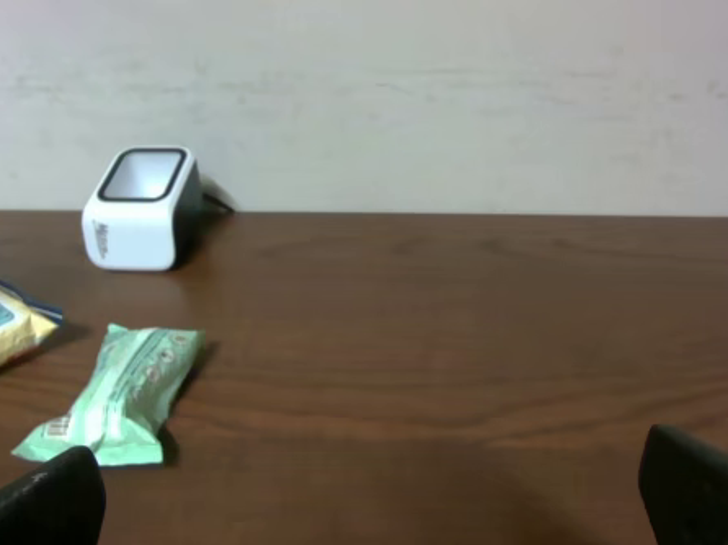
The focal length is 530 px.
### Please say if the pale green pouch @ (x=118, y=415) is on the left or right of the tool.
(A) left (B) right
A

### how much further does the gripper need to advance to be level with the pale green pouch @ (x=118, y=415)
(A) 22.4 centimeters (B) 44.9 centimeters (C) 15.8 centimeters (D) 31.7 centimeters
C

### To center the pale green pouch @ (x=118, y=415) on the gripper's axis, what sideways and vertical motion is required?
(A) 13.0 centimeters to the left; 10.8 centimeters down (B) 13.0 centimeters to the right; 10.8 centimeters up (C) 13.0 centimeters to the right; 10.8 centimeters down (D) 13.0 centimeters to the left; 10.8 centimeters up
A

